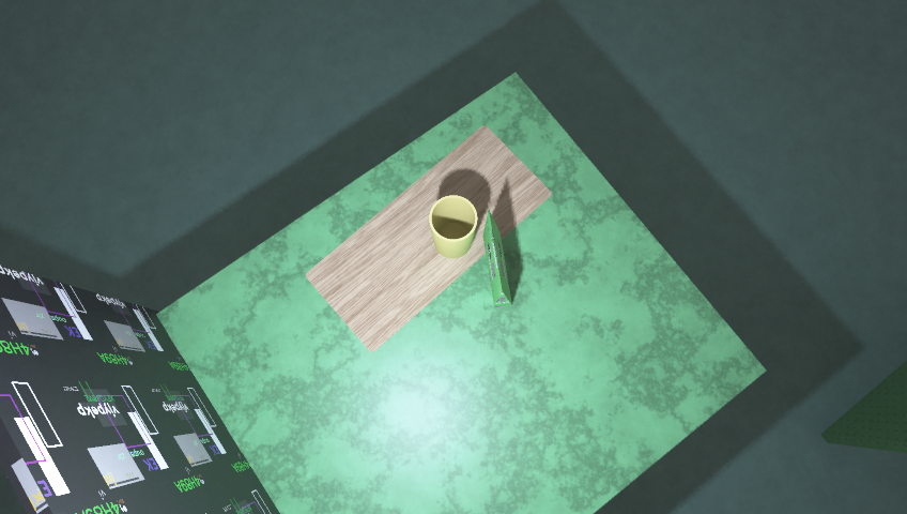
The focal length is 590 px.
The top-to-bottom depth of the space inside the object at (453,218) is 14.5 centimeters.
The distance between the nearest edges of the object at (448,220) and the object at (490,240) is 1.9 centimeters.
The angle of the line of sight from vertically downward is 13°.
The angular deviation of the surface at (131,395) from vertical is 0°.
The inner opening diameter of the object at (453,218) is 7.8 centimeters.
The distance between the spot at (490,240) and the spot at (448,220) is 14.6 centimeters.
